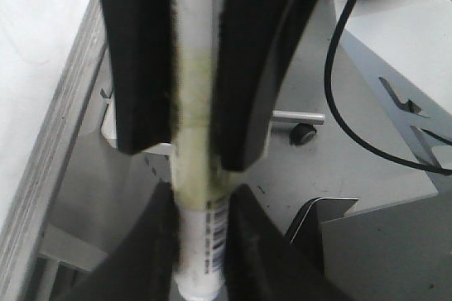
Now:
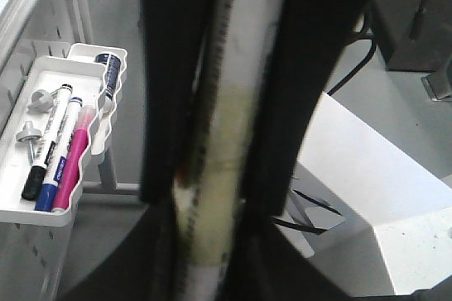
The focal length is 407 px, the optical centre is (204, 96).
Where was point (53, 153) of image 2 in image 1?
hidden
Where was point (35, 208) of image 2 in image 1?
hidden
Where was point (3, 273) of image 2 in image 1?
[129, 191]
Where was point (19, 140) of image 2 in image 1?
hidden
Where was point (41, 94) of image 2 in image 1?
hidden
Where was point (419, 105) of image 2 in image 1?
out of view
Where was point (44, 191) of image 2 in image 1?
hidden
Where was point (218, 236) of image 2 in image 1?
moved
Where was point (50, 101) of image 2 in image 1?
hidden
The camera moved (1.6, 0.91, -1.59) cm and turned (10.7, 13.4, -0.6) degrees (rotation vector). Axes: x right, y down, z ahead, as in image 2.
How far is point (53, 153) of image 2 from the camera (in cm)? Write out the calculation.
Same point in image 1: hidden, so can't triangulate
Depth ≈ 43.0 cm
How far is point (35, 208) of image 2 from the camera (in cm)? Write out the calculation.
Same point in image 1: hidden, so can't triangulate
Depth ≈ 39.3 cm
